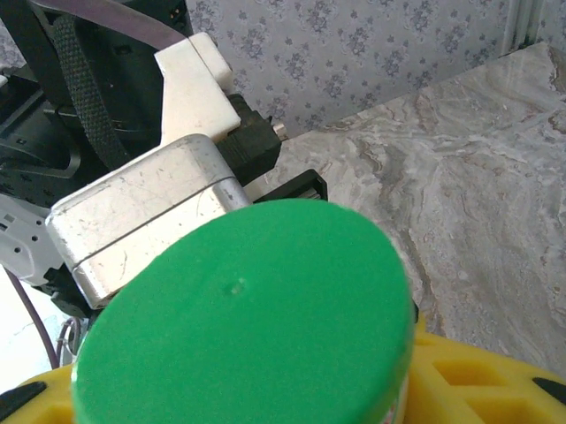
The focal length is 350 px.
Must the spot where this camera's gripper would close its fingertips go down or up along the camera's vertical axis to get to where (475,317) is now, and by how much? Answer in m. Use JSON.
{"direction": "down", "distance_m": 0.073}

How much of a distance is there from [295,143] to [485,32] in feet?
1.35

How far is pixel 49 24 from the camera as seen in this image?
122mm

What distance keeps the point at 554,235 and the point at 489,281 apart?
0.304 ft

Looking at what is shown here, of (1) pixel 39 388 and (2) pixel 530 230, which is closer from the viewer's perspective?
(1) pixel 39 388

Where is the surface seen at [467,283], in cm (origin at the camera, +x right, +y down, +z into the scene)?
(20.1, 7.9, 37.7)

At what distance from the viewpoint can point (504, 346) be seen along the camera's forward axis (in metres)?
0.33

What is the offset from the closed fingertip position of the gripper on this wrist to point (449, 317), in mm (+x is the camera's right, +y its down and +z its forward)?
(173, 75, 267)

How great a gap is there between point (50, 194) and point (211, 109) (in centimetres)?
15.5

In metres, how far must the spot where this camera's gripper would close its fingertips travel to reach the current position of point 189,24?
0.13

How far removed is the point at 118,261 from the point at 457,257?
40.5 cm

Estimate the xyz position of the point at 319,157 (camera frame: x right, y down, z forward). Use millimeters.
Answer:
(60, -93, 584)

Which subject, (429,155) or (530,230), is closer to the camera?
(530,230)

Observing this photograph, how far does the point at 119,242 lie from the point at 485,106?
60.9 centimetres

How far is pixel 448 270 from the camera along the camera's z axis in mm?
393

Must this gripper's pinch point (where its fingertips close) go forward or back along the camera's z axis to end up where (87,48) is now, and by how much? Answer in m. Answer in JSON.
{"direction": "forward", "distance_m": 0.030}

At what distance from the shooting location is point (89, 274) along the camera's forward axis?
7.1cm

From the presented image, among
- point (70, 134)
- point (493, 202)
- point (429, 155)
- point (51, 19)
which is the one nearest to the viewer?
point (51, 19)

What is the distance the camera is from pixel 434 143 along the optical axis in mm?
523

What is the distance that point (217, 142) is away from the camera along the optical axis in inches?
3.40

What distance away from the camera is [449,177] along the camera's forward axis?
1.557ft

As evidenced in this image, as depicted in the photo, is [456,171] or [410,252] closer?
[410,252]

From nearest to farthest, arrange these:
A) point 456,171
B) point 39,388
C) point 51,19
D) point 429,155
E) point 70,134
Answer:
point 39,388 → point 51,19 → point 70,134 → point 456,171 → point 429,155

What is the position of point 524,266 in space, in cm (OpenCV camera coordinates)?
(26.0, 5.8, 36.9)

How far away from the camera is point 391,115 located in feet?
1.96

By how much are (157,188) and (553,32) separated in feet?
2.53

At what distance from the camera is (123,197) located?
76 mm
